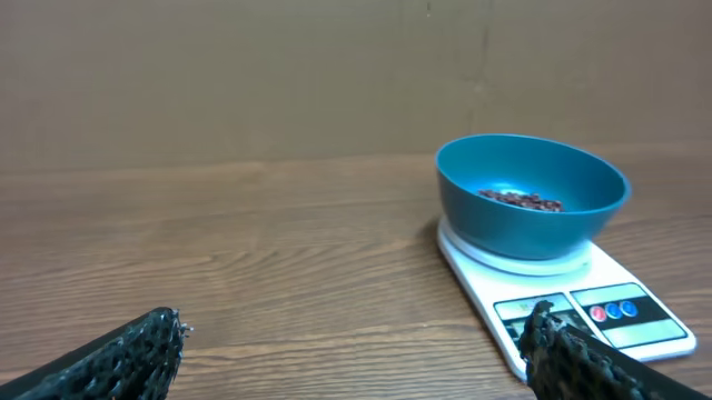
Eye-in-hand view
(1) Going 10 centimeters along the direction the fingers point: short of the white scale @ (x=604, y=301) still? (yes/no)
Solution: yes
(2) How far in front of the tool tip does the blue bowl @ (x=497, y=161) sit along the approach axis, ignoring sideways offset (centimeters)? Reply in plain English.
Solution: Along the tool axis, the blue bowl @ (x=497, y=161) sits beyond the tool tip by 32.4 centimeters.
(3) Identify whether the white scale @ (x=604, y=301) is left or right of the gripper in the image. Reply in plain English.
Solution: The white scale @ (x=604, y=301) lies to the gripper's right.
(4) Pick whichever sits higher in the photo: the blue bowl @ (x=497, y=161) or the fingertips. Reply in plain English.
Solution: The blue bowl @ (x=497, y=161) is higher in the photo.
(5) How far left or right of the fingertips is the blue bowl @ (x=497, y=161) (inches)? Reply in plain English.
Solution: Lining my fingers up with the blue bowl @ (x=497, y=161) takes a sideways move of 6.4 inches right.
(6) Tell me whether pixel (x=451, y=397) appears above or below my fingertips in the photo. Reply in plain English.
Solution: Pixel (x=451, y=397) appears below the fingertips in the photo.
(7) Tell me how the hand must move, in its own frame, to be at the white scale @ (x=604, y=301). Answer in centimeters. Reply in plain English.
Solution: The hand-frame displacement from the fingertips to the white scale @ (x=604, y=301) is 20.9 centimeters right, 13.7 centimeters down and 16.3 centimeters forward.
